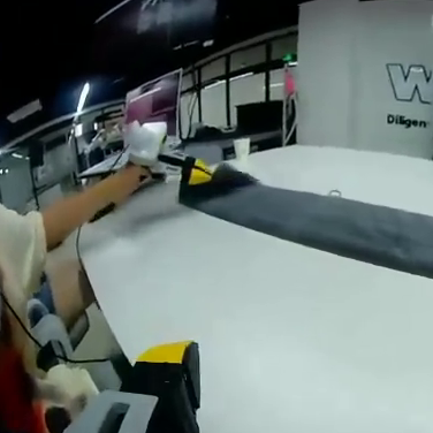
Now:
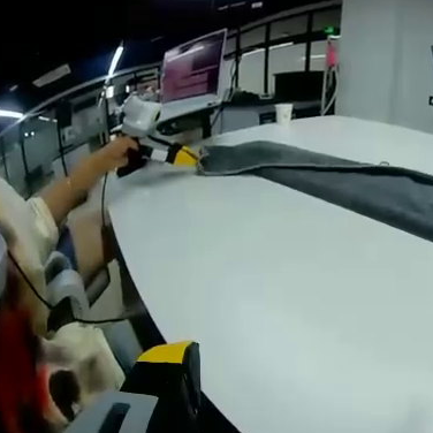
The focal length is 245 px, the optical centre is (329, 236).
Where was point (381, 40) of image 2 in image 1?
[337, 64]
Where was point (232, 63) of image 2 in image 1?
[192, 100]
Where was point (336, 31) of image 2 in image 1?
[294, 58]
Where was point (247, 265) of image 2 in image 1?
[204, 304]
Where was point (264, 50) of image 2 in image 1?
[225, 81]
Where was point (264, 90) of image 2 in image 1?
[226, 123]
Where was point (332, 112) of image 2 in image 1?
[293, 141]
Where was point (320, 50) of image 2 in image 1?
[279, 78]
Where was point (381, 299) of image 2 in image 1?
[325, 326]
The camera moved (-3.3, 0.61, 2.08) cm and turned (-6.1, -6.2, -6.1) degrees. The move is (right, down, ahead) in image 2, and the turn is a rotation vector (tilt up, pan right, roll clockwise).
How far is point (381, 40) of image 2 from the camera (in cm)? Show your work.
In image 1: (337, 64)
Lens distortion: too large to triangulate
Depth ≈ 206.6 cm
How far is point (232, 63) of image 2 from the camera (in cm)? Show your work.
In image 1: (192, 100)
Lens distortion: too large to triangulate
Depth ≈ 410.2 cm
